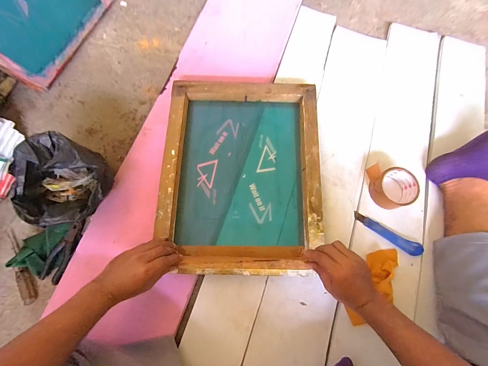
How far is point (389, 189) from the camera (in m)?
0.566
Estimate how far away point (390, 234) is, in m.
0.571
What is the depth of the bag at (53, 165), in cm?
52.8
